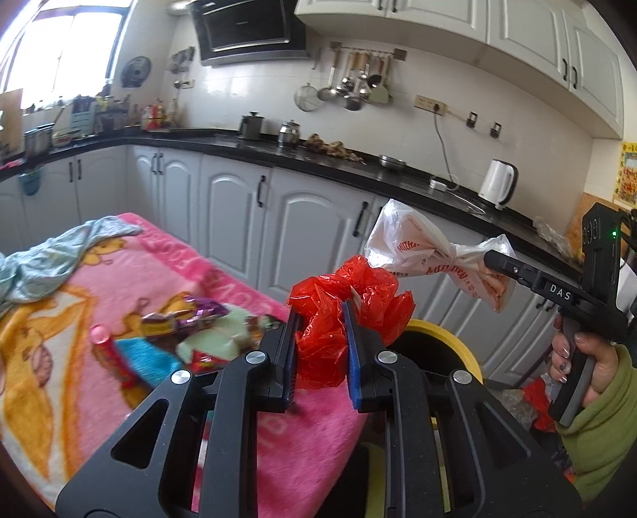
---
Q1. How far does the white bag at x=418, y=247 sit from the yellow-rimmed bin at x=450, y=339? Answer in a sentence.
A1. The distance of the yellow-rimmed bin at x=450, y=339 from the white bag at x=418, y=247 is about 0.411m.

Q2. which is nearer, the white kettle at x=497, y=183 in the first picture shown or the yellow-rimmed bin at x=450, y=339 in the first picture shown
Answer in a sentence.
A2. Looking at the white kettle at x=497, y=183 in the first picture shown and the yellow-rimmed bin at x=450, y=339 in the first picture shown, the camera sits closer to the yellow-rimmed bin.

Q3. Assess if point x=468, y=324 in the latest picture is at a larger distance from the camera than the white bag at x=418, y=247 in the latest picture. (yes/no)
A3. yes

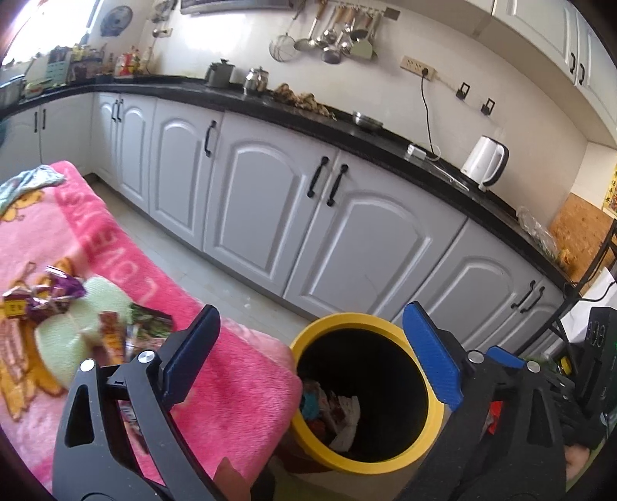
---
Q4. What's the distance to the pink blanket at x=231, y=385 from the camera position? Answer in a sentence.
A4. Relative to the camera, the pink blanket at x=231, y=385 sits at a depth of 0.191m.

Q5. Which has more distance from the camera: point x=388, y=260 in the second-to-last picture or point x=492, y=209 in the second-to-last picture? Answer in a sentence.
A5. Of point x=492, y=209 in the second-to-last picture and point x=388, y=260 in the second-to-last picture, the one with the larger depth is point x=492, y=209 in the second-to-last picture.

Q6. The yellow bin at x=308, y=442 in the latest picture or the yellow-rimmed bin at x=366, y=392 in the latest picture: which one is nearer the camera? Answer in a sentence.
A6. Between the yellow bin at x=308, y=442 in the latest picture and the yellow-rimmed bin at x=366, y=392 in the latest picture, the one that comes first in depth is the yellow bin.

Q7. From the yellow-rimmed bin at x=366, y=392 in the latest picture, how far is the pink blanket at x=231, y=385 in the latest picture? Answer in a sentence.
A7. The straight-line distance between the yellow-rimmed bin at x=366, y=392 in the latest picture and the pink blanket at x=231, y=385 in the latest picture is 0.368m.

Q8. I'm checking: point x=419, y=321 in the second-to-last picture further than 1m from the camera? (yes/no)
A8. no

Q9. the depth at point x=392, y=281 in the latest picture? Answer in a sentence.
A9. Point x=392, y=281 in the latest picture is at a depth of 0.708m.

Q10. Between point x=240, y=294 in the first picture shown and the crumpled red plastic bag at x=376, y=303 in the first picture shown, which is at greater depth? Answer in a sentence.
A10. Of the pair point x=240, y=294 in the first picture shown and the crumpled red plastic bag at x=376, y=303 in the first picture shown, the one farther out is point x=240, y=294 in the first picture shown.

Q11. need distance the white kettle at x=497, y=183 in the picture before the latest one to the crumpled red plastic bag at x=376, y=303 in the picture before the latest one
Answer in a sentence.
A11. Taking depth into account, the white kettle at x=497, y=183 in the picture before the latest one and the crumpled red plastic bag at x=376, y=303 in the picture before the latest one are 1.134m apart.

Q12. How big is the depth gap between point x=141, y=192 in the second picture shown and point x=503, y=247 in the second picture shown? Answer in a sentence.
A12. The extra depth of point x=141, y=192 in the second picture shown over point x=503, y=247 in the second picture shown is 0.453m.

